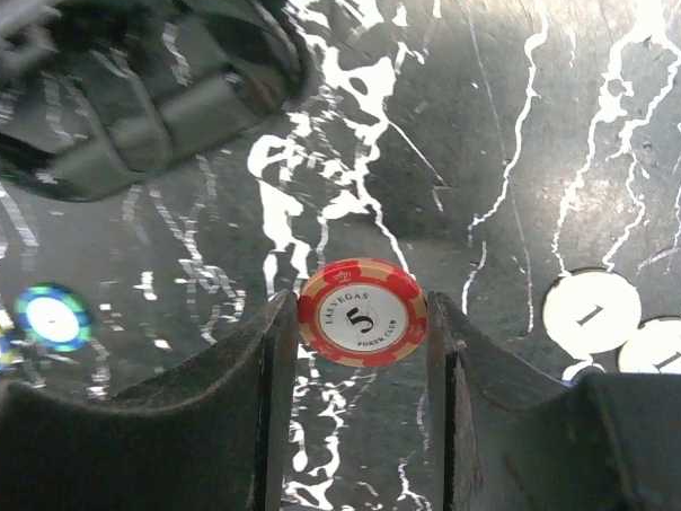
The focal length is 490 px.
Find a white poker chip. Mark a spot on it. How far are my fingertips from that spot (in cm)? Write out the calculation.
Where the fingertips would meet: at (363, 303), depth ~ 14.9 cm
White poker chip: at (593, 301), depth ~ 20.5 cm
Ahead = object depth - fingertip depth = 20.5 - 14.9 = 5.6 cm
Right of the fingertips ~ 9.4 cm
Down from the fingertips ~ 0.6 cm
Total distance = sqrt(ahead**2 + right**2 + down**2) = sqrt(5.6**2 + 9.4**2 + 0.6**2) = 11.0 cm
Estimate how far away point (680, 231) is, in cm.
19.1
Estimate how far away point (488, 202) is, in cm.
19.9
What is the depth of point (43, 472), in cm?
3.8
